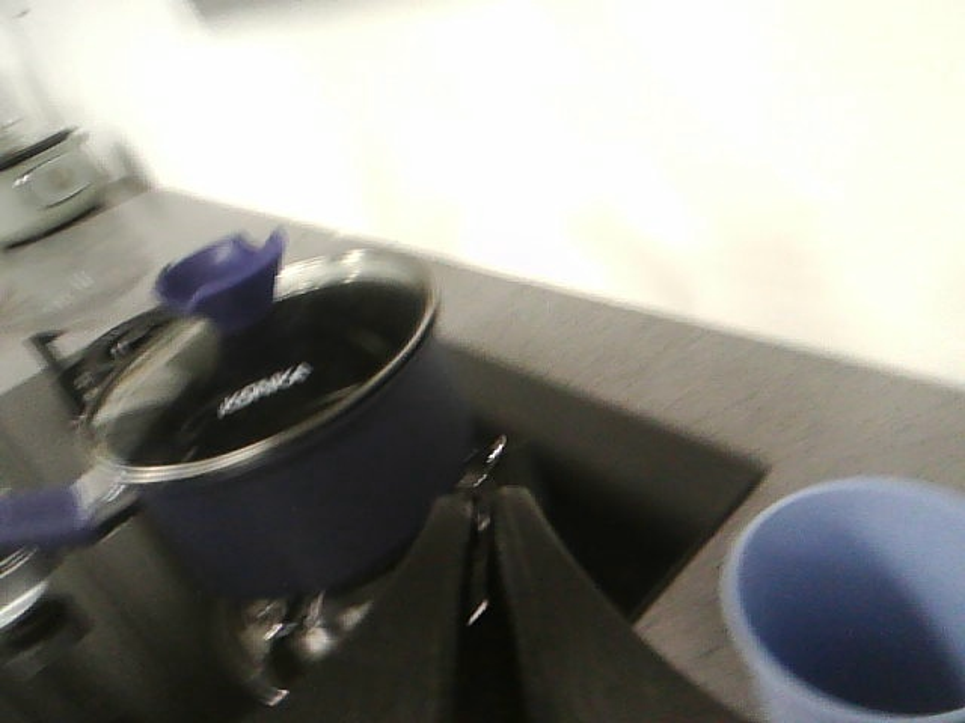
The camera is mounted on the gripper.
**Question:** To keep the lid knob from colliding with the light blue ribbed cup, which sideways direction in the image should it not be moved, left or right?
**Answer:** right

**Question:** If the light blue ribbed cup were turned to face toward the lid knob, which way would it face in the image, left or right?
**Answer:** left

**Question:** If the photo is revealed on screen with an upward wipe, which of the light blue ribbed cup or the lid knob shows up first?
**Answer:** the light blue ribbed cup

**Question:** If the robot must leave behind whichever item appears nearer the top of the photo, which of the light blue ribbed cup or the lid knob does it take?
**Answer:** the light blue ribbed cup

